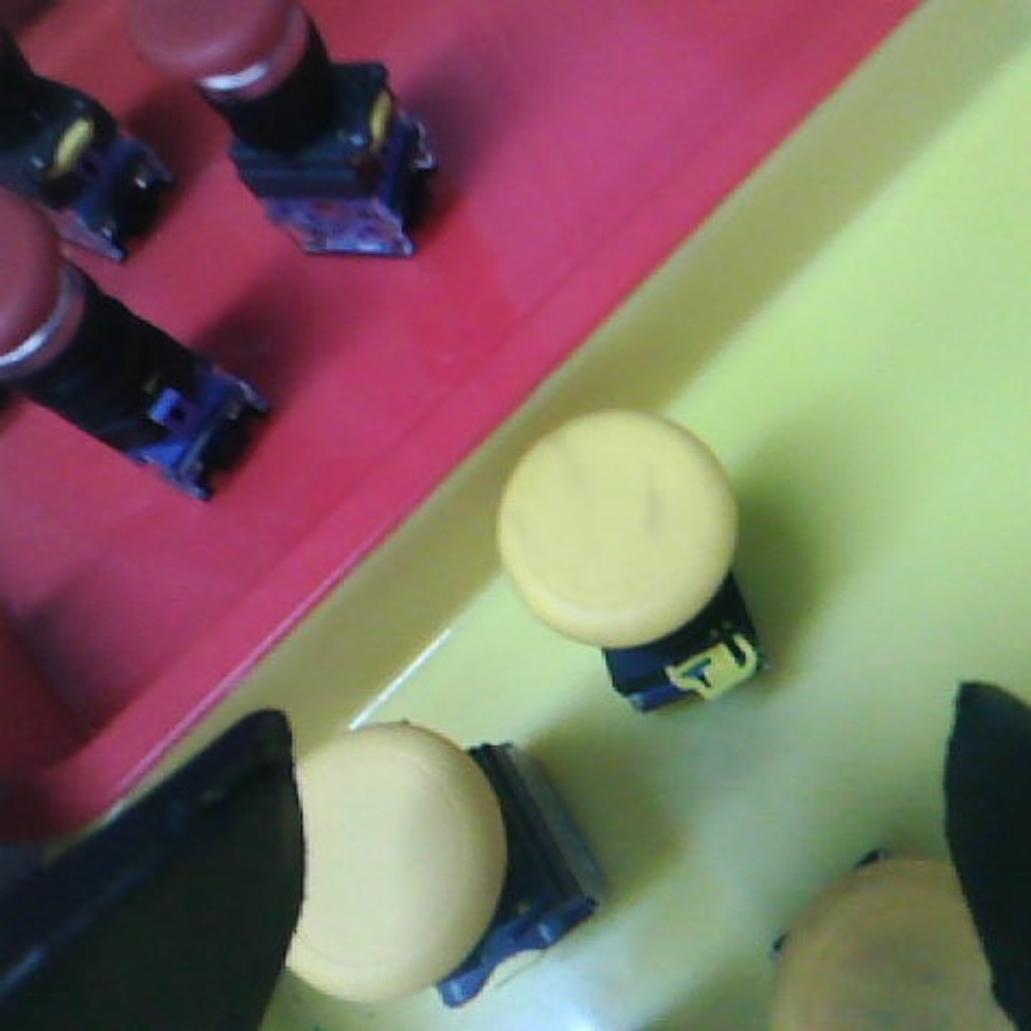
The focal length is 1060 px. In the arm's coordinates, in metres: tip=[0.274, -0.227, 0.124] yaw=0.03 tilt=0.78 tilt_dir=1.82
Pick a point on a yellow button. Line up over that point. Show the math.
Yellow button: pixel (615, 510)
Where the gripper would land: (755, 855)
Offset right in the image: about -0.011 m
Offset up in the image: about 0.046 m
Image right, in the arm's axes = (cos(yaw), sin(yaw)) = (cos(0.03), sin(0.03)) = (1.000, 0.030)
Image up, in the arm's axes = (-sin(yaw), cos(yaw)) = (-0.030, 1.000)
Move = offset right * image right + offset up * image up = -0.011 * (1.000, 0.030) + 0.046 * (-0.030, 1.000) = (-0.012, 0.046) m
New position = tip + move = (0.274, -0.227) + (-0.012, 0.046) = (0.262, -0.181) m
Length of the move = sqrt((-0.012)^2 + 0.046^2) = 0.048 m
Lined up before the move (within 0.02 m)? 0.048 >= 0.02, so no
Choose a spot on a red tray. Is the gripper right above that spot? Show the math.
Red tray: pixel (591, 127)
Where the gripper would land: (755, 855)
Offset right in the image: about -0.030 m
Offset up in the image: about 0.183 m
Image right, in the arm's axes = (cos(yaw), sin(yaw)) = (cos(0.03), sin(0.03)) = (1.000, 0.030)
Image up, in the arm's axes = (-sin(yaw), cos(yaw)) = (-0.030, 1.000)
Move = offset right * image right + offset up * image up = -0.030 * (1.000, 0.030) + 0.183 * (-0.030, 1.000) = (-0.035, 0.182) m
New position = tip + move = (0.274, -0.227) + (-0.035, 0.182) = (0.239, -0.045) m
Length of the move = sqrt((-0.035)^2 + 0.182^2) = 0.185 m
Lined up (within 0.02 m)? 0.185 >= 0.02, so no
